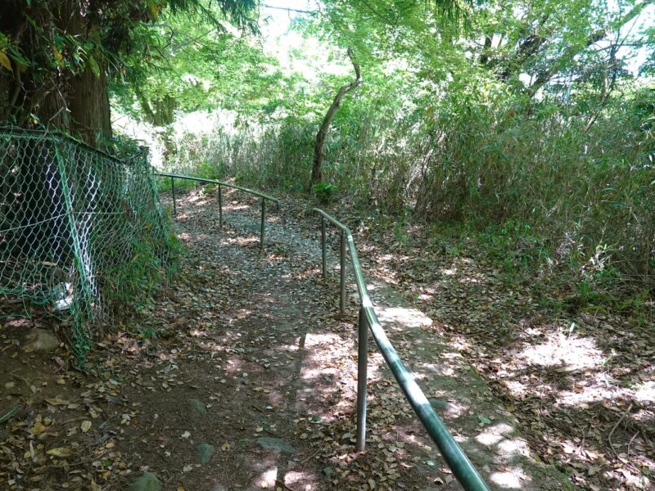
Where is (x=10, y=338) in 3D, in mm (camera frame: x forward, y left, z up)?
(3255, 2283, -668)

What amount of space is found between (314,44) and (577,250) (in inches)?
407

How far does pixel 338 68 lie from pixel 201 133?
5.46m

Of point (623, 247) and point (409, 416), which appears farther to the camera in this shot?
point (623, 247)

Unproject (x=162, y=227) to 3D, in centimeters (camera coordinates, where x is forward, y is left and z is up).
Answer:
(584, 214, 23)

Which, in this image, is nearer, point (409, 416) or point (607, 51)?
point (409, 416)

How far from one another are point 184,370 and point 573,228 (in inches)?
206

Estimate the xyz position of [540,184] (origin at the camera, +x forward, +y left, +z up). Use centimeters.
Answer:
(697, -334, 96)

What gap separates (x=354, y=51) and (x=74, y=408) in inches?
350

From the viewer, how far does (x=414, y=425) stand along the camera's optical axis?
10.2 ft

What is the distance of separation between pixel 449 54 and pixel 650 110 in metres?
3.76

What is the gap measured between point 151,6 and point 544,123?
21.4 ft

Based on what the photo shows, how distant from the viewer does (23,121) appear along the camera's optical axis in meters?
3.96

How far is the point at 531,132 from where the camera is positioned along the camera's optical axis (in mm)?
7569

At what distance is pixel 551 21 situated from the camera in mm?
10921

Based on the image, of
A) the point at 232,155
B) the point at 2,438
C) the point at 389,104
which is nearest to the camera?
the point at 2,438

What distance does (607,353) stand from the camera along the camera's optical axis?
4.19 m

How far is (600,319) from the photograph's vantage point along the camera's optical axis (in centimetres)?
470

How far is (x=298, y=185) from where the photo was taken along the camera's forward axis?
1199 centimetres

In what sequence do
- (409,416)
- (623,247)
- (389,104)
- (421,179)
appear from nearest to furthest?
(409,416) → (623,247) → (421,179) → (389,104)

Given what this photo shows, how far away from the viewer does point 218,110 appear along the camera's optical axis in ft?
49.7

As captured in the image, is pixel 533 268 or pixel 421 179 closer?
pixel 533 268

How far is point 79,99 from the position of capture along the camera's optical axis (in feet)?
15.9
